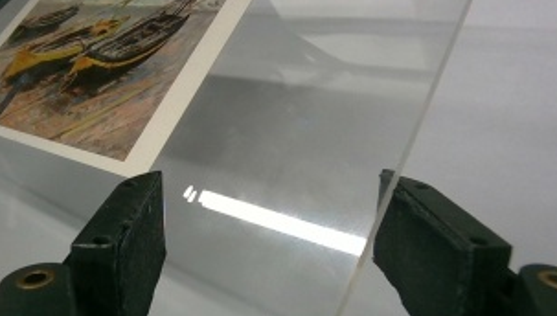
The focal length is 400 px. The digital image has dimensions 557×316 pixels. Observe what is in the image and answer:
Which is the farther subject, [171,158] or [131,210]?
[171,158]

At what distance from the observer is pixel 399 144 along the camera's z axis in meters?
0.19

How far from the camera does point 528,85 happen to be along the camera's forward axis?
0.637 ft

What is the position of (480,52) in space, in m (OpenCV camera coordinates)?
(0.101, -0.053, 0.215)

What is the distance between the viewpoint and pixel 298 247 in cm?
17.1

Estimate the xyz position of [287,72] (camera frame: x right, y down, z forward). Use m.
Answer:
(0.005, -0.050, 0.241)

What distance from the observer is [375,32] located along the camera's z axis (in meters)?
0.25

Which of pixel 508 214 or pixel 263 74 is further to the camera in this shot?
pixel 263 74

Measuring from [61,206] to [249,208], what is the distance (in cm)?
12.6

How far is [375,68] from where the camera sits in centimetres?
22.7

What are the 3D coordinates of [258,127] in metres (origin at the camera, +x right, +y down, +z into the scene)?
(-0.011, -0.016, 0.217)

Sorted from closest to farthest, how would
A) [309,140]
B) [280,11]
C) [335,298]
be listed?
[335,298]
[309,140]
[280,11]

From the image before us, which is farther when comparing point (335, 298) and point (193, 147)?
point (193, 147)

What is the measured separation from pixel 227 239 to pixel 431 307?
0.12m

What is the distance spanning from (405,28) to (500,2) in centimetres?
5.0

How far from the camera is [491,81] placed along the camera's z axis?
201 mm

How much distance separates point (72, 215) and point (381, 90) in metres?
0.19

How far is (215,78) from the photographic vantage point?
0.26m

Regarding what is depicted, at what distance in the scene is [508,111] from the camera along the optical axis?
0.618ft

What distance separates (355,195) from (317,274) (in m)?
0.04

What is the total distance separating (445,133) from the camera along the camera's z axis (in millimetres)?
190

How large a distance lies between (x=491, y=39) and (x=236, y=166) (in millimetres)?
146

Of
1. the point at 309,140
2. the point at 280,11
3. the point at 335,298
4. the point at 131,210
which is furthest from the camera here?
the point at 280,11
